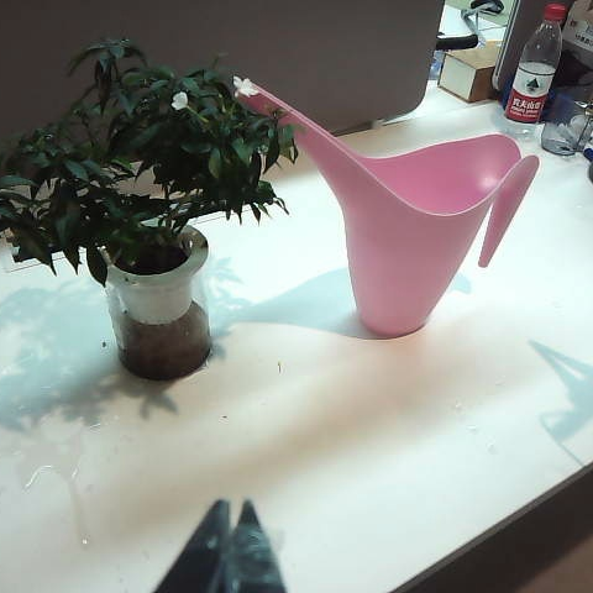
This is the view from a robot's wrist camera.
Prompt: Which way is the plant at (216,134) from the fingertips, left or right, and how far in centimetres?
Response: 4.5 left

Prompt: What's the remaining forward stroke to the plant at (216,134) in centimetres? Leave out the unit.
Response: 34.1

